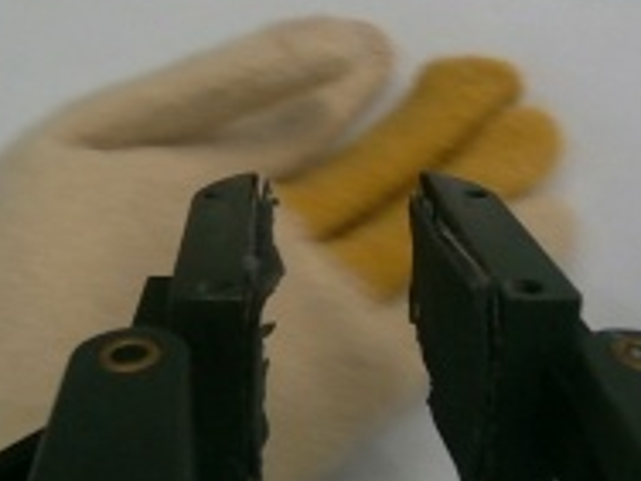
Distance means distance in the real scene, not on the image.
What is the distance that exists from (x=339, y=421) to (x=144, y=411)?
76 mm

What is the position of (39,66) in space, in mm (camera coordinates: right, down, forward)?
(-76, -47, 192)

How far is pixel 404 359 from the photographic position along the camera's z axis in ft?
0.442

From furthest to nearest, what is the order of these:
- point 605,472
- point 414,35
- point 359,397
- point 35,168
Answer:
point 414,35
point 35,168
point 359,397
point 605,472

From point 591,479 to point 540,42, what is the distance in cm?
15.0

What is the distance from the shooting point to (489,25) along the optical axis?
200 millimetres

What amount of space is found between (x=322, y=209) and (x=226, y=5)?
8.4cm

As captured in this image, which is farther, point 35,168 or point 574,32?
point 574,32

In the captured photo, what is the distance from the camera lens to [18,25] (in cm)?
20.0

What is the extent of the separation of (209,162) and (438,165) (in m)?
0.050

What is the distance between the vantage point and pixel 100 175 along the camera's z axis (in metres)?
0.156

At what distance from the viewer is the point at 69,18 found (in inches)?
7.93

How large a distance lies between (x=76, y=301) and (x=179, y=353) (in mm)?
71

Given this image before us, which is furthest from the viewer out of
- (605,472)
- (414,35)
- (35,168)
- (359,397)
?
(414,35)

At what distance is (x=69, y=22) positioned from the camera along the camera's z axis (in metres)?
0.201

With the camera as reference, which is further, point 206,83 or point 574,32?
point 574,32

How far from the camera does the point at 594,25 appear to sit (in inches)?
7.85

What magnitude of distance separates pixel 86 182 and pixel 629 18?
14.8 cm

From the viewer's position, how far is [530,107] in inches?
6.89

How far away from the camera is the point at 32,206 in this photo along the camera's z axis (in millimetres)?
151

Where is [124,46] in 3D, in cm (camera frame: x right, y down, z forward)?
(-5.3, -5.3, 19.6)

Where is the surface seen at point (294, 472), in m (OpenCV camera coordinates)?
(-0.005, 0.040, 0.132)
